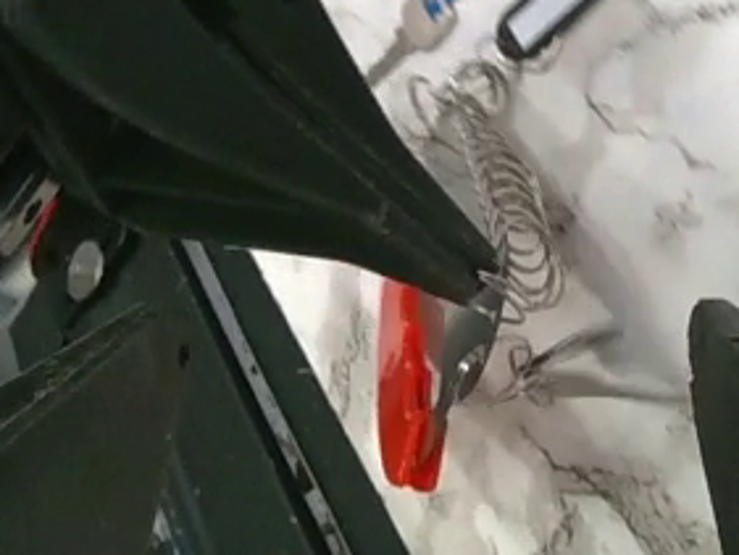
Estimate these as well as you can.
### What is the distance between the camera and the spot at x=548, y=311? Measure in meters.
approx. 0.325 meters

### Given the spot at x=198, y=238 and the spot at x=6, y=372, return the one closer to the camera.
the spot at x=198, y=238

### What distance separates the spot at x=351, y=3 from the camera? Measure in meters.
approx. 0.424 meters

### I want the one farther from the camera, the spot at x=272, y=369 or the spot at x=280, y=40.
the spot at x=272, y=369

### Less than 0.51 meters between the lens and the spot at x=524, y=511?
yes

### For the log: distance between the spot at x=6, y=372 and the spot at x=280, y=40? Measure in meters.
approx. 0.444 meters

